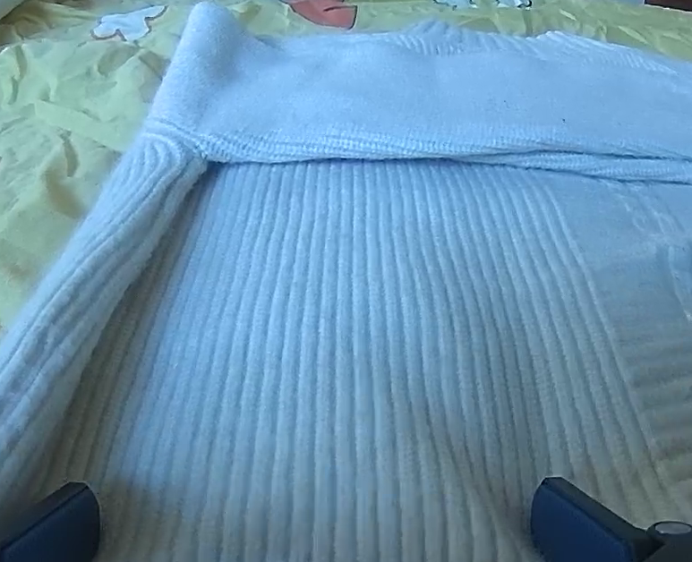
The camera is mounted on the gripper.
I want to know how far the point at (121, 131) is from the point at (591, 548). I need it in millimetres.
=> They're about 294 mm apart.
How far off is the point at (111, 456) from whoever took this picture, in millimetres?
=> About 152 mm.
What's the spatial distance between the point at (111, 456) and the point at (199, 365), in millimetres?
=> About 37 mm.
